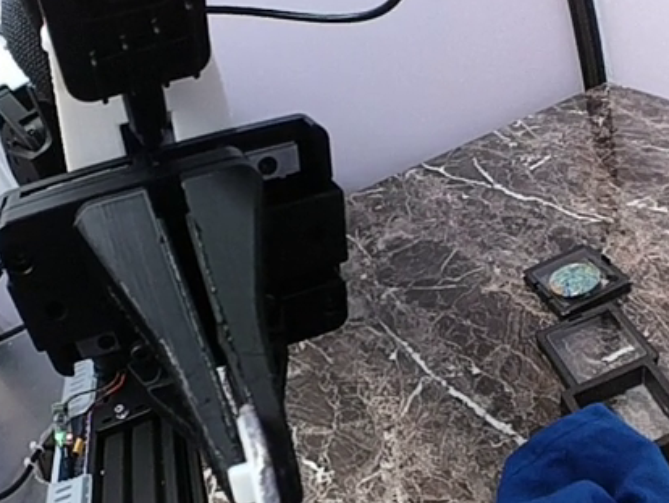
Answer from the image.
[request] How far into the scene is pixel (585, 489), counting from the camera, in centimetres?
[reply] About 23.7 centimetres from the camera.
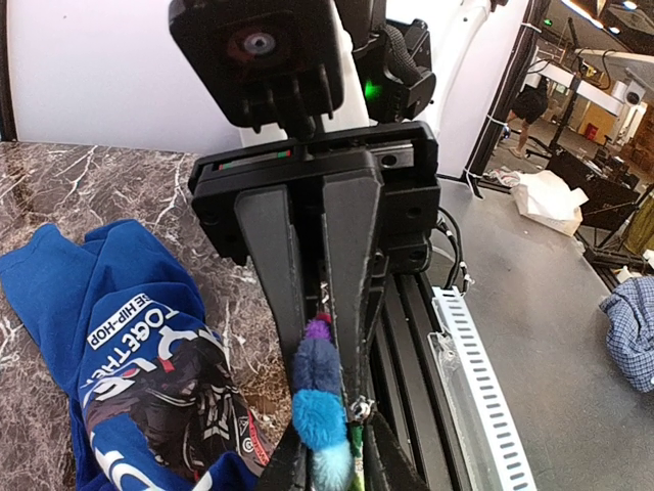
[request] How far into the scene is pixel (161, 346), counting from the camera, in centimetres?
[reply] About 22.1 centimetres from the camera.
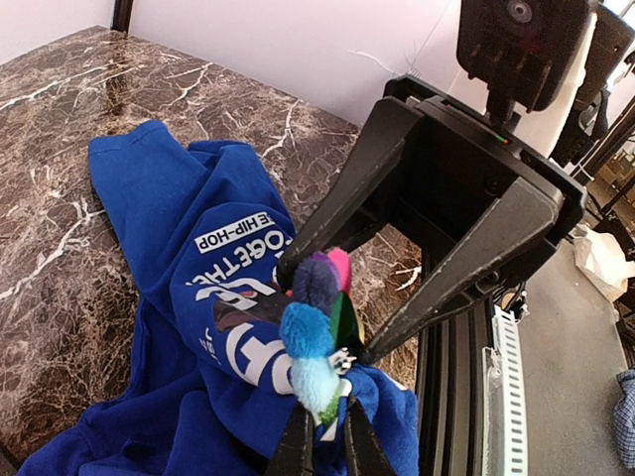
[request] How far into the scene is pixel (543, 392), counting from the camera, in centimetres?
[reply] About 32.1 centimetres from the camera.
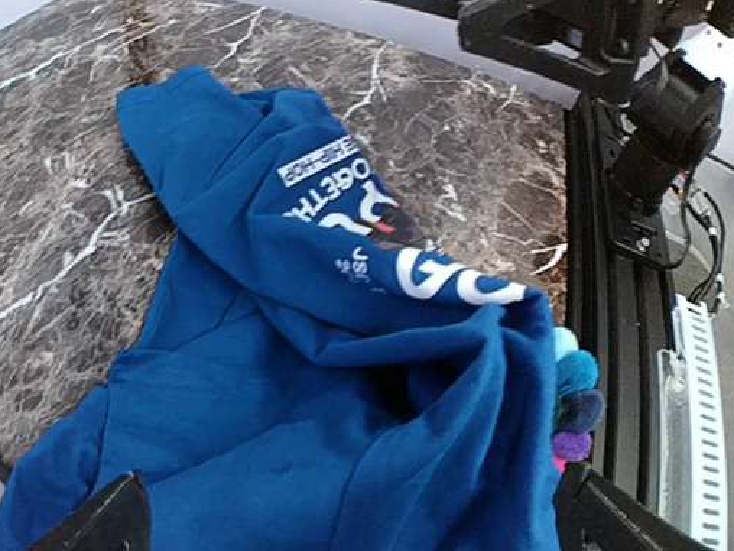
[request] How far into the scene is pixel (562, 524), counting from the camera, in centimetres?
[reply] About 8.7 centimetres from the camera.
